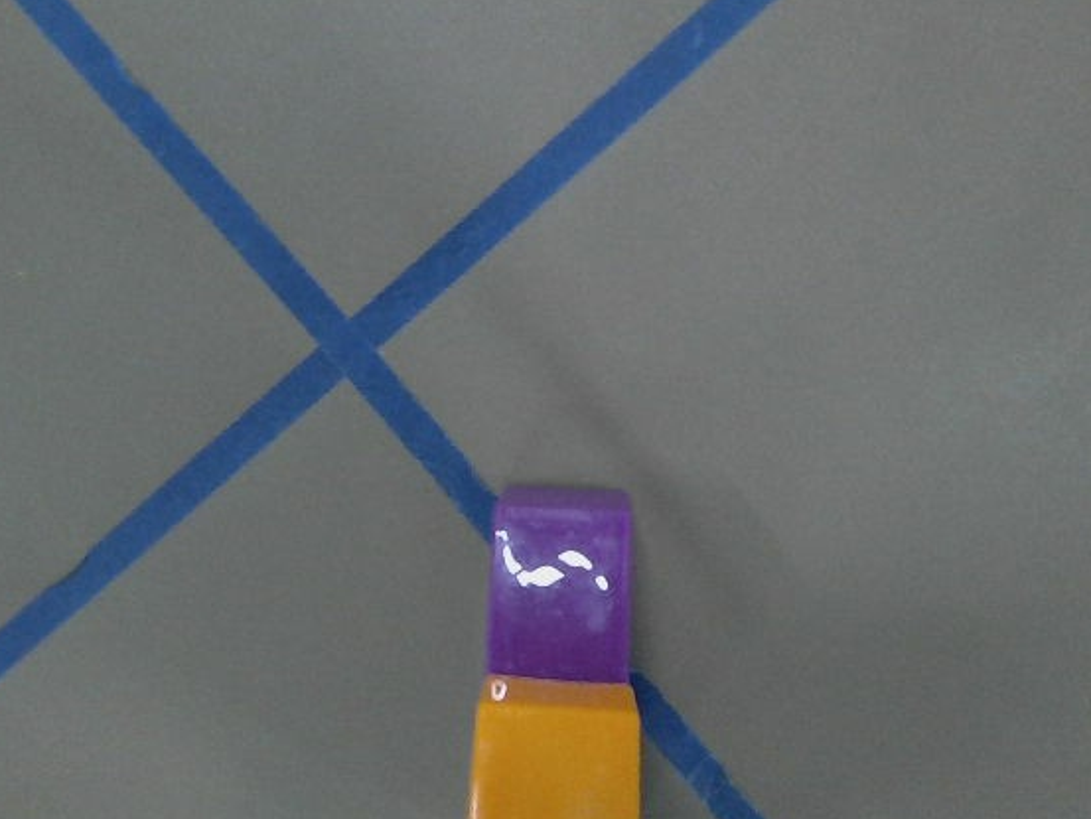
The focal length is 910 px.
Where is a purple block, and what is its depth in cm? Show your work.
Position in the image: (561, 577)
Edge pixels: (490, 581), (630, 587)
Span in pixels = sqrt((630 - 490)^2 + (587 - 581)^2) = 140 px
Real span ≈ 3.0 cm
Distance = focal length * real span / span in pixels = 910 * 3.0 / 140 = 19.5 cm
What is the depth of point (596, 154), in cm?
21.3
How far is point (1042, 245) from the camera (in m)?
0.21
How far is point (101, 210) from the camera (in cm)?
22.7
